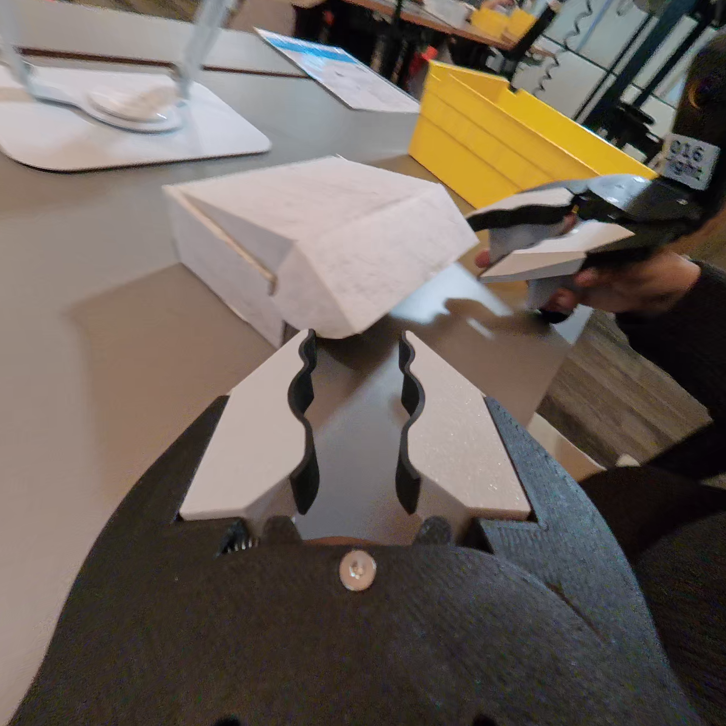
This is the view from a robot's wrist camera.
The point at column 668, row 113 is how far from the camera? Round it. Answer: 402 cm
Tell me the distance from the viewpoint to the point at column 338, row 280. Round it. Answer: 14 cm
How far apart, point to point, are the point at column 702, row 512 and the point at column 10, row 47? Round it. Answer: 63 cm
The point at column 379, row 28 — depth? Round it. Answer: 195 cm
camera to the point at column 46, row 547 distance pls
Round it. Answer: 12 cm
